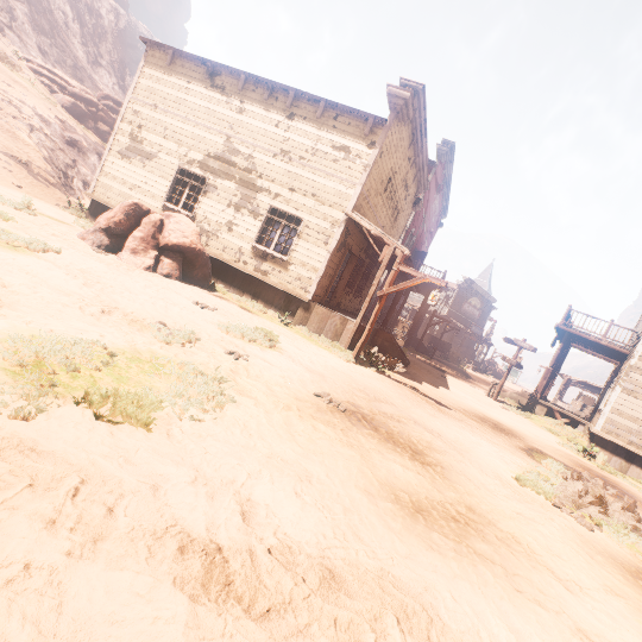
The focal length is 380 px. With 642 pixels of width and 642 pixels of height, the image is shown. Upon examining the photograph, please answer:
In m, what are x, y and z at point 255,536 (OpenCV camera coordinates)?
(-0.41, 1.36, 2.42)

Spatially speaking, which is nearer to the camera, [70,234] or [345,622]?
[345,622]

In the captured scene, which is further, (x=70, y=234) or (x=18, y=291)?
(x=70, y=234)

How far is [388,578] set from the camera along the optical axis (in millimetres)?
2529

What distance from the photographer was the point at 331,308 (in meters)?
13.2

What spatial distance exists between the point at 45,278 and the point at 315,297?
8103mm

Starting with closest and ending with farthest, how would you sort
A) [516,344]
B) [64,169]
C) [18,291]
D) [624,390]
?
[18,291] → [624,390] → [516,344] → [64,169]

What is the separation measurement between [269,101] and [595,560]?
1462 cm

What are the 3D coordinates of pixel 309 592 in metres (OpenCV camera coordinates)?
(-0.06, 1.51, 2.12)

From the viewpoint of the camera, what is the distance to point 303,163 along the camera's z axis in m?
12.8

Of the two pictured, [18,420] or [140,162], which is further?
[140,162]

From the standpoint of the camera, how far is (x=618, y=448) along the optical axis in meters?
13.5

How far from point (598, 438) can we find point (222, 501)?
16.3 m

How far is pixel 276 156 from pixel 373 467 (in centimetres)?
1166

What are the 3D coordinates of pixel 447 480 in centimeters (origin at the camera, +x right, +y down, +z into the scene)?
(168, 211, 492)

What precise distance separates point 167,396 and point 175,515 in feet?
5.27

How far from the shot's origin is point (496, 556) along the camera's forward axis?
3.44 meters

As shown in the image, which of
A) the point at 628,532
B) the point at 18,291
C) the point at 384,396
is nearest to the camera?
the point at 18,291

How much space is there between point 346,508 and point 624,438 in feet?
50.0

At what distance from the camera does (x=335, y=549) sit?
2596mm

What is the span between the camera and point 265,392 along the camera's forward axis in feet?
17.1

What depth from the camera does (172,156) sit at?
564 inches

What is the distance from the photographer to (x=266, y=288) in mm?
13188
